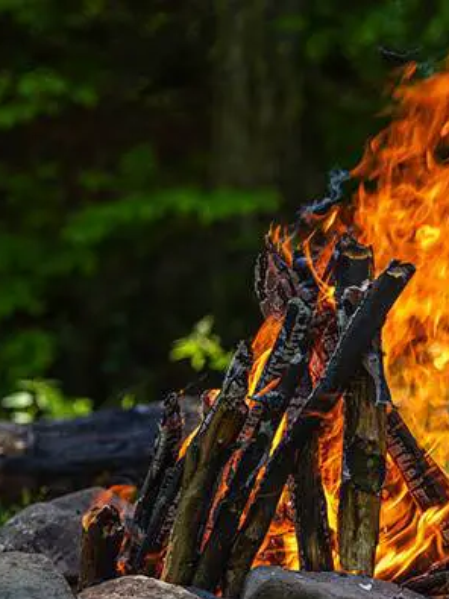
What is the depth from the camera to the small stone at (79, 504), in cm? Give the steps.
Edge pixels: (47, 504), (101, 487)
Real span across the line of sight: about 19.5 cm
Span in the image = sqrt((101 - 47)^2 + (504 - 487)^2) = 57 px
Focal length: about 1350 px
Distance = focal length * real span / span in the image = 1350 * 19.5 / 57 = 461.8 cm
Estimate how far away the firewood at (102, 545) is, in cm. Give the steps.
Edge pixels: (107, 503), (97, 584)
Real span across the line of sight: about 22.6 cm
Span in the image = sqrt((107 - 97)^2 + (584 - 503)^2) = 82 px
Distance = focal length * real span / span in the image = 1350 * 22.6 / 82 = 372.1 cm
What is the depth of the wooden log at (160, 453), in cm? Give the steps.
Edge pixels: (181, 395), (143, 531)
Real span across the line of sight: about 41.0 cm
Span in the image = sqrt((181 - 143)^2 + (531 - 395)^2) = 141 px
Distance = focal length * real span / span in the image = 1350 * 41.0 / 141 = 392.6 cm
